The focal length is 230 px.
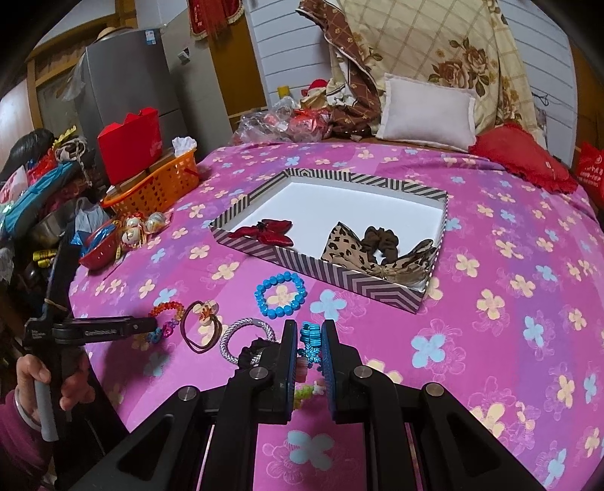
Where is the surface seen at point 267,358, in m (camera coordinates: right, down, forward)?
(-0.014, 0.036, 0.086)

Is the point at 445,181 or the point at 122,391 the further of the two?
the point at 445,181

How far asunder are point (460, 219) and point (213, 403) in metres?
0.40

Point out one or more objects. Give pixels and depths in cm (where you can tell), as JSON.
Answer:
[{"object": "brown elastic hair tie", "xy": [200, 329]}, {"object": "striped cardboard box", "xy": [393, 287], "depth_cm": 21.0}, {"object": "blue bead bracelet", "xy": [281, 295]}, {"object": "orange plastic basket", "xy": [159, 189], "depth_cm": 52.5}, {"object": "red butterfly clip", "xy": [269, 233], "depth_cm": 29.1}, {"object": "brown ruffled scrunchie", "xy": [381, 242], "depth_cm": 27.6}]

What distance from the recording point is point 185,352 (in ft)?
0.77

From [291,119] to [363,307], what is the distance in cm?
96.5

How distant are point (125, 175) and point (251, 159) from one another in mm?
425

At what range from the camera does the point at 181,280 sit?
32.8cm

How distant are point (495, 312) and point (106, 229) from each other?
27.85 inches

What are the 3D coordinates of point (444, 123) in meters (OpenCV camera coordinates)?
(0.539, -0.554, 0.642)

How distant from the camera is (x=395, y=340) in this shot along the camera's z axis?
0.20 metres

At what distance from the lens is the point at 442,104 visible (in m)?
0.64

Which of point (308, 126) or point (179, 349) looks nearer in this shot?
point (179, 349)

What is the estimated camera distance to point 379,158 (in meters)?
0.53

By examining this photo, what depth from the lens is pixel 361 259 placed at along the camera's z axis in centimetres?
24.8

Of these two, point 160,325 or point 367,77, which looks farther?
point 367,77

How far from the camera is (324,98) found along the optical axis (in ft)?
2.87

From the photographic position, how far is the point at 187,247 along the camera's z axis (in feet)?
1.29
